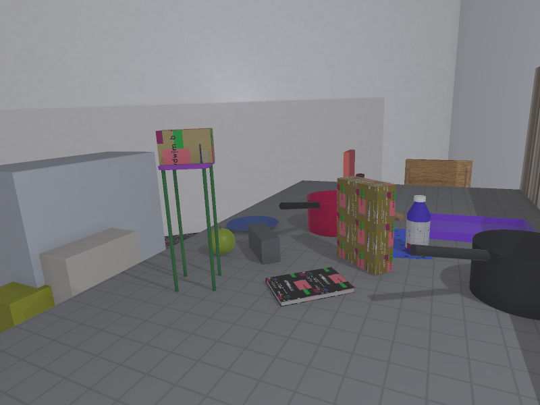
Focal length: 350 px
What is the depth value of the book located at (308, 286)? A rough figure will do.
32 inches
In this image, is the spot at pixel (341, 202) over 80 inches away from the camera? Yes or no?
no
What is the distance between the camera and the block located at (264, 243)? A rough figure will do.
37 inches
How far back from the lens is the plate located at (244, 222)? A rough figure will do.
53 inches
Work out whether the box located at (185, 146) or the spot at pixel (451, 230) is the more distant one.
the spot at pixel (451, 230)
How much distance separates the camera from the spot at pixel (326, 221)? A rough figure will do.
45 inches
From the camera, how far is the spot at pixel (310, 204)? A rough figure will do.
44 inches
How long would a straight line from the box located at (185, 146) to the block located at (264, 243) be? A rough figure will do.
13 inches
